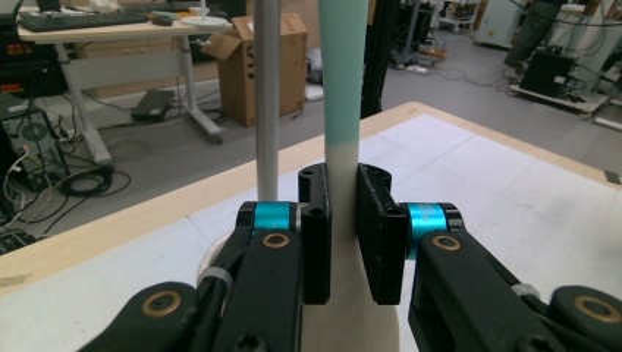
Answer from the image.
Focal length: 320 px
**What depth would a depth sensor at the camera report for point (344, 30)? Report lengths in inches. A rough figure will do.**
3 inches

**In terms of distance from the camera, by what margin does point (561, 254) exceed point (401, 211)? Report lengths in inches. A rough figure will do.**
13 inches

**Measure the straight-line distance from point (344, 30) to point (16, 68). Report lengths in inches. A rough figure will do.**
110 inches

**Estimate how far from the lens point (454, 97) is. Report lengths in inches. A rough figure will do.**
112 inches

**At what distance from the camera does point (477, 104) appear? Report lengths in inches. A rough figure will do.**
108 inches

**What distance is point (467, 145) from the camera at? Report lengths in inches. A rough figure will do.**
26 inches

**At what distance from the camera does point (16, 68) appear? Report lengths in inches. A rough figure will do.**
80 inches

